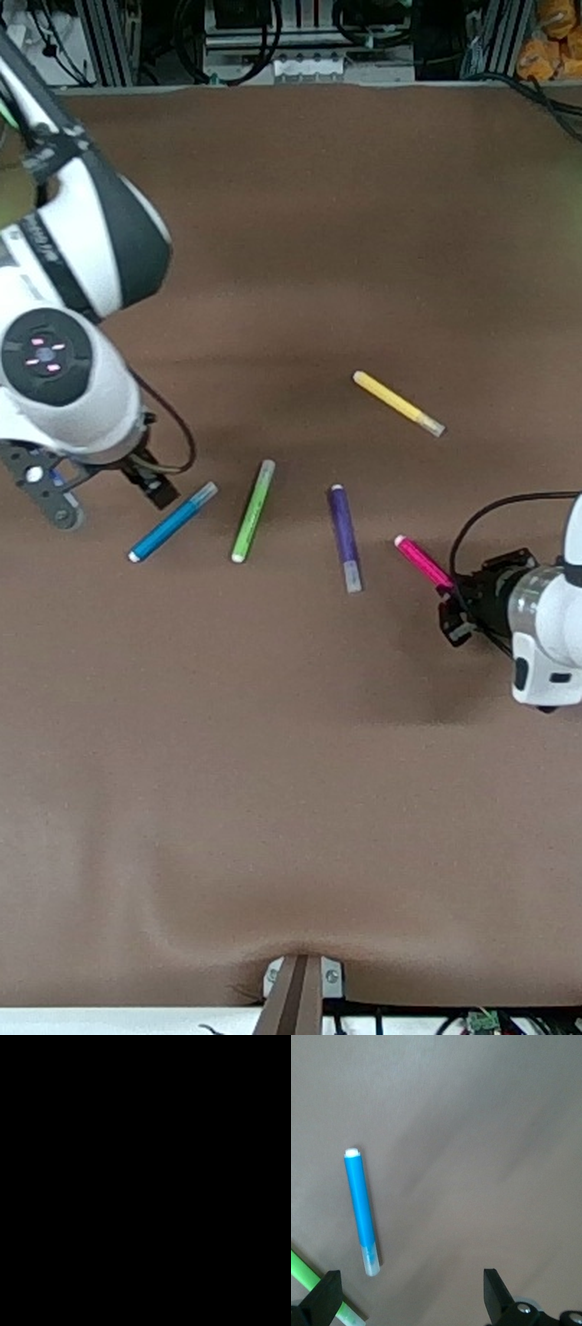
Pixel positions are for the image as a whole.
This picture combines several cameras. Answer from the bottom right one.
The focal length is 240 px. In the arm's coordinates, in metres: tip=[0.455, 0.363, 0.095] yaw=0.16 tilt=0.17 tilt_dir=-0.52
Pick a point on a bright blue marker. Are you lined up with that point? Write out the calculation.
Bright blue marker: pixel (361, 1210)
Going straight down, the gripper lands at: (405, 1221)
Error right in the image ≈ -0.042 m
Error up in the image ≈ 0.021 m
Image right, in the arm's axes = (cos(yaw), sin(yaw)) = (cos(0.16), sin(0.16)) = (0.987, 0.159)
Image up, in the arm's axes = (-sin(yaw), cos(yaw)) = (-0.159, 0.987)
Move = error right * image right + error up * image up = -0.042 * (0.987, 0.159) + 0.021 * (-0.159, 0.987) = (-0.045, 0.014) m
Goal = tip + move = (0.455, 0.363) + (-0.045, 0.014) = (0.410, 0.377) m
Length of the move = sqrt((-0.045)^2 + 0.014^2) = 0.047 m
Lined up (within 0.02 m)? 0.047 >= 0.02, so no
